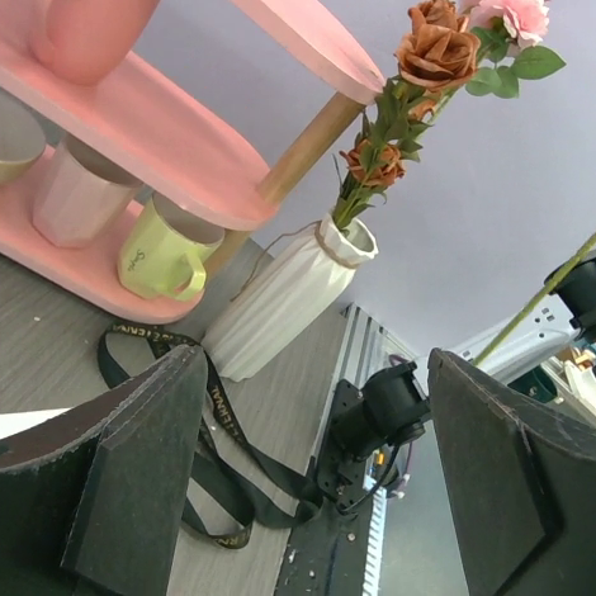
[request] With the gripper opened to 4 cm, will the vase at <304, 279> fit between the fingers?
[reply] No.
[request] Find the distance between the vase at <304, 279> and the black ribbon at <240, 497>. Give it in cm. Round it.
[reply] About 23 cm.
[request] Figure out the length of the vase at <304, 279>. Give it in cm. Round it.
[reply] 24 cm.
